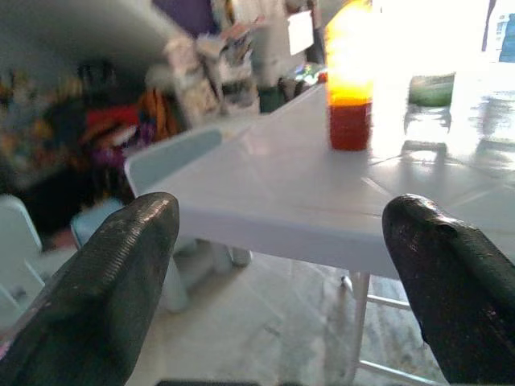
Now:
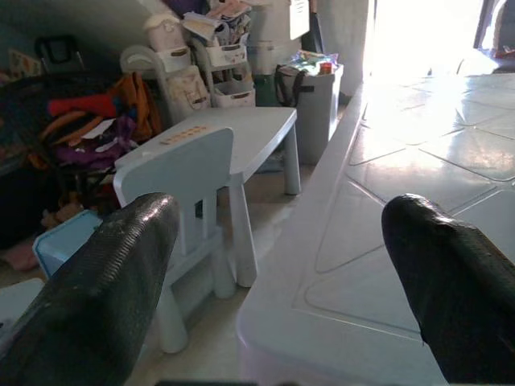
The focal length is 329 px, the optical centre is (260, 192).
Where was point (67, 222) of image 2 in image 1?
[98, 208]
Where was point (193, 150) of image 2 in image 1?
[187, 147]
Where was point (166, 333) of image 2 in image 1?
[169, 295]
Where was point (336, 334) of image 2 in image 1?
hidden
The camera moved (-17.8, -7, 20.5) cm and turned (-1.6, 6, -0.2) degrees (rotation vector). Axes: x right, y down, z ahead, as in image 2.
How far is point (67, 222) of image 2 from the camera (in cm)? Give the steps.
Match in image 1: (98, 208)
Lens distortion: small
Without the rotation = (98, 208) rotated by (1.6, -6, 0.2) degrees = (53, 199)
Shift in y = 199 - 222 = -23 px
Pixels from centre = 199 - 192 = 7 px
Depth = (focal length * move down - pixels from centre * move ahead) / shift = (329 * (-7) - 7 * 20.5) / (-23) = (-2303 - 143.5) / (-23) = -2446.5 / (-23) = 106.4 cm
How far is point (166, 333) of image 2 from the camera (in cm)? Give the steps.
Match in image 1: (169, 295)
Lens distortion: small
Without the rotation = (169, 295) rotated by (1.6, -6, 0.2) degrees = (131, 288)
Shift in y = 288 - 333 = -45 px
Pixels from centre = 288 - 192 = 96 px
Depth = (focal length * move down - pixels from centre * move ahead) / shift = (329 * (-7) - 96 * 20.5) / (-45) = (-2303 - 1968) / (-45) = -4271 / (-45) = 94.9 cm
